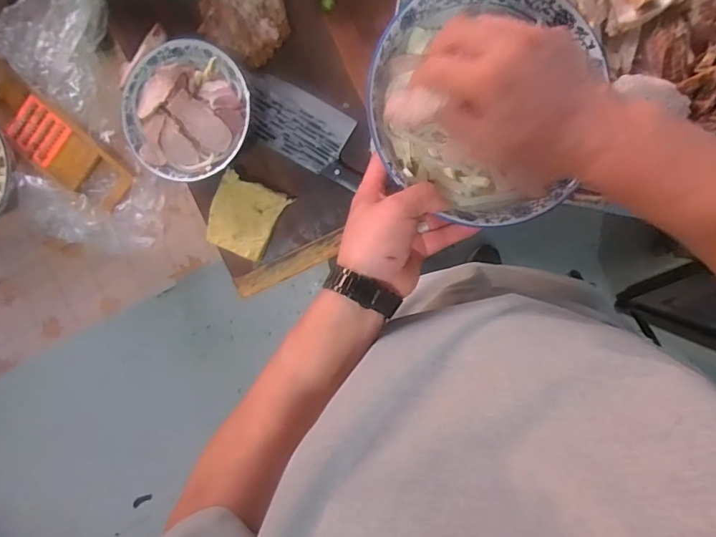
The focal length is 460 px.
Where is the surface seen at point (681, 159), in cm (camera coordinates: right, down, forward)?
(18.9, -6.5, 29.5)

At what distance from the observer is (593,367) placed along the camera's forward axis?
31.7 cm

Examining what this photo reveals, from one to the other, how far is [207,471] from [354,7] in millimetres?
626

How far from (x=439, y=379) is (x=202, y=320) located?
56.99 inches

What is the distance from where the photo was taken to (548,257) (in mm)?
1541

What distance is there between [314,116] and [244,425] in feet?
1.543

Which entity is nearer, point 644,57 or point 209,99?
point 644,57

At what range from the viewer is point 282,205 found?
0.685 metres

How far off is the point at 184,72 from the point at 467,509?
60.9 cm

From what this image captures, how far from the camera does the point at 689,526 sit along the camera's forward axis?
20.4cm

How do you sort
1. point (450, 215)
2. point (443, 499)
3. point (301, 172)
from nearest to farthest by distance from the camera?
point (443, 499) < point (450, 215) < point (301, 172)

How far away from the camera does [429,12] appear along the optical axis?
410 mm

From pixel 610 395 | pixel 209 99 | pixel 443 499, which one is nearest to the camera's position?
pixel 443 499

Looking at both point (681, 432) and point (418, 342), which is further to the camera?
point (418, 342)

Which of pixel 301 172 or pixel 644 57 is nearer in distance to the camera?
pixel 644 57

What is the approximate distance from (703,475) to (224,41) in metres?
0.678

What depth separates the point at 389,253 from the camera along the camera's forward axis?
0.365 metres

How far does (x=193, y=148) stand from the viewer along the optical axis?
631 mm

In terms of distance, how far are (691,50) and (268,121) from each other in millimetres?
496

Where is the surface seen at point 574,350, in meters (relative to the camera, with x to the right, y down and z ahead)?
(0.147, 0.056, 0.334)

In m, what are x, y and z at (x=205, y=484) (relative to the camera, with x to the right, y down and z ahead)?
(-0.123, 0.173, 0.361)

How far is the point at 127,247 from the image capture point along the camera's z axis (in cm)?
74.6

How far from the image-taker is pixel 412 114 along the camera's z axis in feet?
1.150
